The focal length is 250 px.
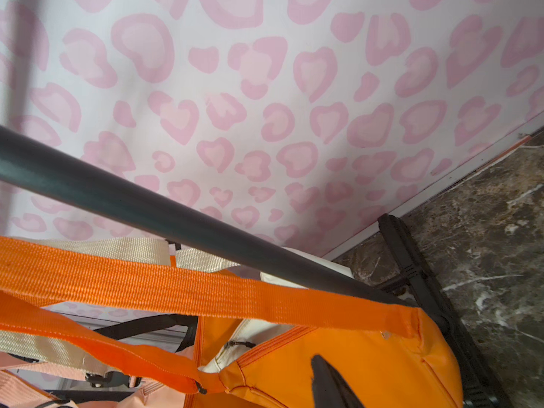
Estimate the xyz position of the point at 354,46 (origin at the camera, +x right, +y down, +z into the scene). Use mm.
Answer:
(95, -174, 303)

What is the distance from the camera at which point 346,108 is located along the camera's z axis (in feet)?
1.153

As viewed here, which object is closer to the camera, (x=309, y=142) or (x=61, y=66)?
(x=61, y=66)

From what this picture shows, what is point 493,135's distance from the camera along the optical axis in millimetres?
364

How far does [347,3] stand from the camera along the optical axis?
278 mm

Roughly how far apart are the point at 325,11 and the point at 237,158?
206mm

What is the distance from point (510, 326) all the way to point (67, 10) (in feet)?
2.000

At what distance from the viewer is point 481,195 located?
1.325 feet

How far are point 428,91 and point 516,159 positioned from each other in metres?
0.182

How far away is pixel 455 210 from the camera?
1.385 ft

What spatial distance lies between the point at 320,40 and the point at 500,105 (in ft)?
0.789

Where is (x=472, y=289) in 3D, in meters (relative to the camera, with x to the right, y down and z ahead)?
(0.276, 0.112, 0.374)

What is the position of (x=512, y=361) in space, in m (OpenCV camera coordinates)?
(0.279, 0.172, 0.318)

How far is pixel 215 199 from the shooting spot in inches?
17.35

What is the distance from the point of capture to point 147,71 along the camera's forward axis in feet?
0.949

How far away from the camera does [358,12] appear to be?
28.2 centimetres

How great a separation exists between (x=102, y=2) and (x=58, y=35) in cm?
6.2

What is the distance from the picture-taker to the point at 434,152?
0.378m

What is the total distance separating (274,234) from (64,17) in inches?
17.02

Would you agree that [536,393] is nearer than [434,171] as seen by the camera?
Yes
